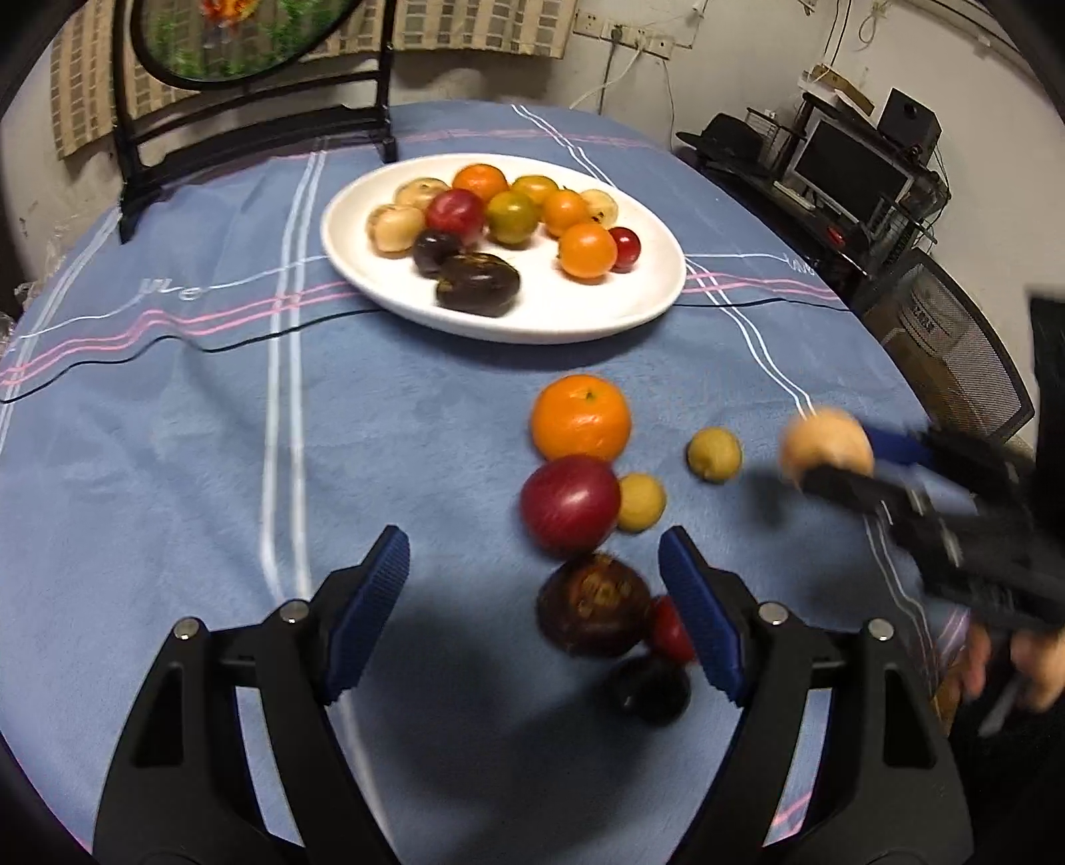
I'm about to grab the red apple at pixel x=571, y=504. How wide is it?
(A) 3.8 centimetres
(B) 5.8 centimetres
A
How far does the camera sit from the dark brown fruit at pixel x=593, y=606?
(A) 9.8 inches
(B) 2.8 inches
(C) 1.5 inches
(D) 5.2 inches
D
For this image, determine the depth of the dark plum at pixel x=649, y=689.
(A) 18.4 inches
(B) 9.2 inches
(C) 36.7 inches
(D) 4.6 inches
D
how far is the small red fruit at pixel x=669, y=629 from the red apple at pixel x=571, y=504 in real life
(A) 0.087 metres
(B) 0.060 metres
B
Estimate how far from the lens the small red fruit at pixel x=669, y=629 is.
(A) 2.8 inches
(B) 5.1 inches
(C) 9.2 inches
B
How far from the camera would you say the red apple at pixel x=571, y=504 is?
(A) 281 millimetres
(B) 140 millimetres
B
